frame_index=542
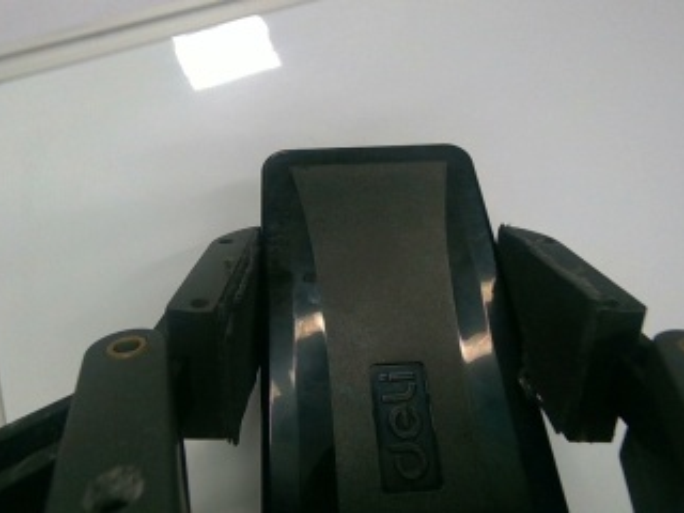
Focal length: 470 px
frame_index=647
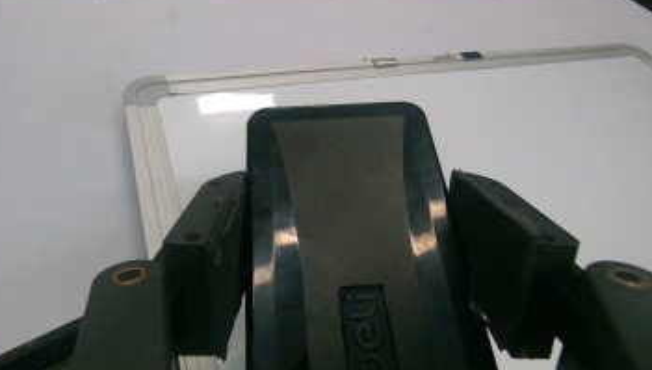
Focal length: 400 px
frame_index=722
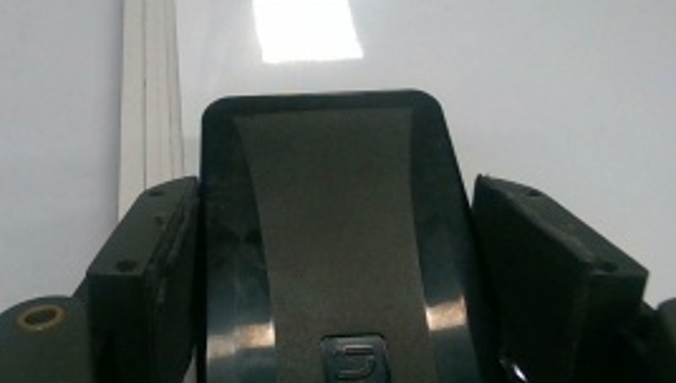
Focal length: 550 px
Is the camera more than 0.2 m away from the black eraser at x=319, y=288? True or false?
false
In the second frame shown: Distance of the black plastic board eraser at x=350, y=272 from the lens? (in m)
approx. 0.083 m
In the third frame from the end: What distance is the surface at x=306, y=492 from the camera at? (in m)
approx. 0.070 m
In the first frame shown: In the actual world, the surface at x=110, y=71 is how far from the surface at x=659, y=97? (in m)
approx. 0.199 m
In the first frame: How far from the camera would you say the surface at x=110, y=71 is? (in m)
approx. 0.158 m
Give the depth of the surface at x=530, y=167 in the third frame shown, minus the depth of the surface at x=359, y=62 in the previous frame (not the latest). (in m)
-0.107 m
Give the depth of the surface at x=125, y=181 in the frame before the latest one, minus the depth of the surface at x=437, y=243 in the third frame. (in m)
0.103 m
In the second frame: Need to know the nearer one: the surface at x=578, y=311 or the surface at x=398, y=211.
the surface at x=578, y=311
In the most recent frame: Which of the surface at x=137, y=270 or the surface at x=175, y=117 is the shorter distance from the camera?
the surface at x=137, y=270
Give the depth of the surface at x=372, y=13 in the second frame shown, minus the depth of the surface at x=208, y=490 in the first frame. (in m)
0.257 m
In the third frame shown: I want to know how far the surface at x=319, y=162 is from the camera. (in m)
approx. 0.099 m
